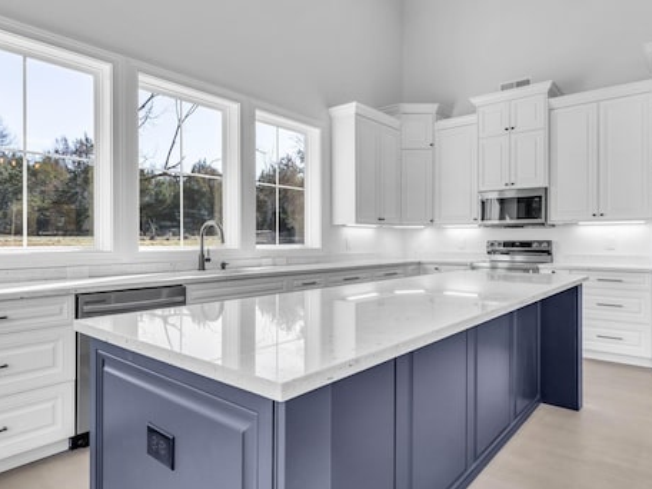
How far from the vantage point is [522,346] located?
2.51 metres

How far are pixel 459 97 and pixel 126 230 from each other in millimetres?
4238

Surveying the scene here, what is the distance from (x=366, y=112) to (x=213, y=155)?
181cm

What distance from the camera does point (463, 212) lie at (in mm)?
5094

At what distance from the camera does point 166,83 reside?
3560 mm

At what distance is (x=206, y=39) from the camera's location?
12.4 feet

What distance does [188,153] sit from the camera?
379 cm

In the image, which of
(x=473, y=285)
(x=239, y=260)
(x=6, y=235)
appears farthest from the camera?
(x=239, y=260)

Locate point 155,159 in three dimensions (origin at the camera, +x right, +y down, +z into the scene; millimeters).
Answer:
(-1295, -655, 3594)

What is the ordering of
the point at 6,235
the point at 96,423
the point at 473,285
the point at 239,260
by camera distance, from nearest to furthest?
the point at 96,423 → the point at 473,285 → the point at 6,235 → the point at 239,260

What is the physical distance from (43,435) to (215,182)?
2232 mm

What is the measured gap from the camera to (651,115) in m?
3.73

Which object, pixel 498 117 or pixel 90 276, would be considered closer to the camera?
pixel 90 276

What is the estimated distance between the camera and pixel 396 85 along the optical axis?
6019 millimetres

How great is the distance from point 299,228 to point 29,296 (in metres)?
2.77

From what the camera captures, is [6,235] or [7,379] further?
[6,235]

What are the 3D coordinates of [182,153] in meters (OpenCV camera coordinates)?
(-1.14, -0.73, 3.75)

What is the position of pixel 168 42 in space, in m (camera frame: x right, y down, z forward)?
(-1.18, -1.53, 3.54)

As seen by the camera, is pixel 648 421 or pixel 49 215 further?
pixel 49 215

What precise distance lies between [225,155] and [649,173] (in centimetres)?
384

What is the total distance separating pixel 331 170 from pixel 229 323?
379 centimetres

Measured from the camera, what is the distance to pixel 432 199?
17.7 feet

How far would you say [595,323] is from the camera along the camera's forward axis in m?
3.87
